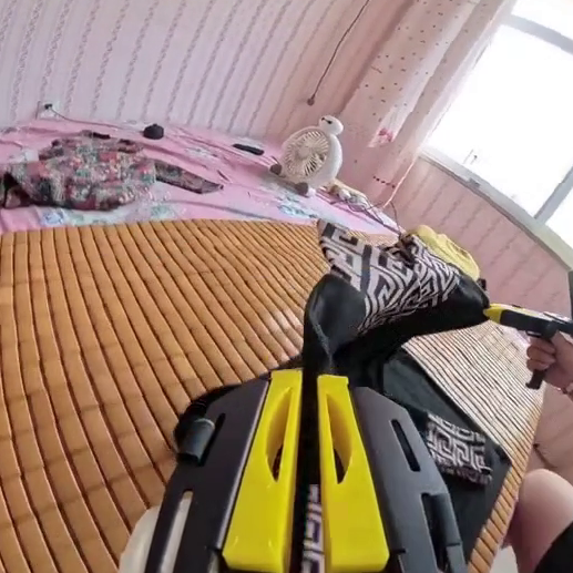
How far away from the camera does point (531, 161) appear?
4.580ft

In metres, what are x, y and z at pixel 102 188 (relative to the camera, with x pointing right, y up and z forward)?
(-0.370, 0.215, 0.578)

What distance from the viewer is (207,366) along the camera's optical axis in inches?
13.86

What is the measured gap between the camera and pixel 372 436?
8.0 centimetres

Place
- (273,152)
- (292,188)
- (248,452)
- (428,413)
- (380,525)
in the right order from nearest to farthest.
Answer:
(380,525)
(248,452)
(428,413)
(292,188)
(273,152)

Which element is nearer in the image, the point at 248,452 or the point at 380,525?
the point at 380,525

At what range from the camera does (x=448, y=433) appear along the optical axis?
379 millimetres

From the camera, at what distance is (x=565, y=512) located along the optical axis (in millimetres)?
280

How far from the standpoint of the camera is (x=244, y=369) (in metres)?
0.37

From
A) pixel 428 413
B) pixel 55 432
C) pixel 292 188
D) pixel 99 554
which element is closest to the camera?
pixel 99 554

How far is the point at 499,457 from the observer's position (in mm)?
399

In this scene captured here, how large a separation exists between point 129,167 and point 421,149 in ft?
5.20

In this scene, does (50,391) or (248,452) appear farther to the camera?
(50,391)

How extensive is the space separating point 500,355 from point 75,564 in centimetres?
98.7

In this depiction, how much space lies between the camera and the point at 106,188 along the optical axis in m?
0.58

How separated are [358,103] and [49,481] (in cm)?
218.6

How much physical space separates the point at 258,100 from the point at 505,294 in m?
1.70

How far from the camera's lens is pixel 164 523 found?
5.6 cm

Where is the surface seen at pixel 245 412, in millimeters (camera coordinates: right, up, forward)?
(-13, -38, 91)

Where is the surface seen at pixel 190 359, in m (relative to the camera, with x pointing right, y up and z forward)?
(-0.114, -0.081, 0.351)

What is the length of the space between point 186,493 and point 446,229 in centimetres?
188.6

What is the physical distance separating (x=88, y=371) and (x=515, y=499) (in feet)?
2.13

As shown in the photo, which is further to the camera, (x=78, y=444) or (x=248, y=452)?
(x=78, y=444)
